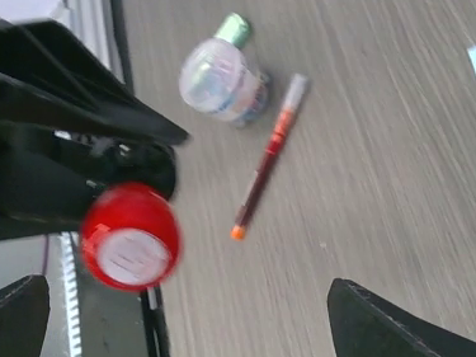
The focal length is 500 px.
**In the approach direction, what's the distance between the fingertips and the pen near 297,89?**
Approximately 256 mm.

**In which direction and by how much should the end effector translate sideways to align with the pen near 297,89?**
Probably 83 mm right.

